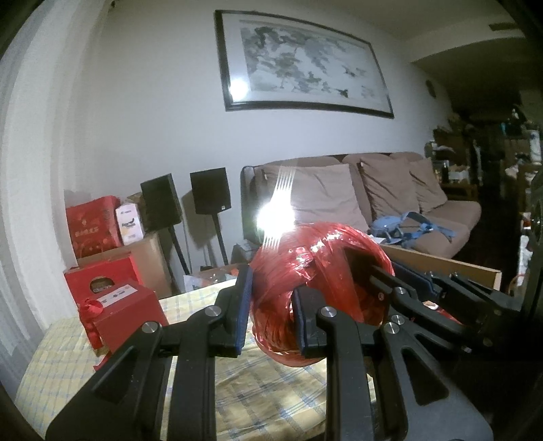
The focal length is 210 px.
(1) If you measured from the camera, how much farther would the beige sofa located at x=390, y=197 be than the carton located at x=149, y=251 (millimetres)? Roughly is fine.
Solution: 512 millimeters
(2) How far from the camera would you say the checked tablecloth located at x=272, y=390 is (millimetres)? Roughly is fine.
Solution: 181 millimeters
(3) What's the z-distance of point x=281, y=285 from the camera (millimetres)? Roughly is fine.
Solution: 99 millimeters
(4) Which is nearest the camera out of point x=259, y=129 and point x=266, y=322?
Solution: point x=266, y=322
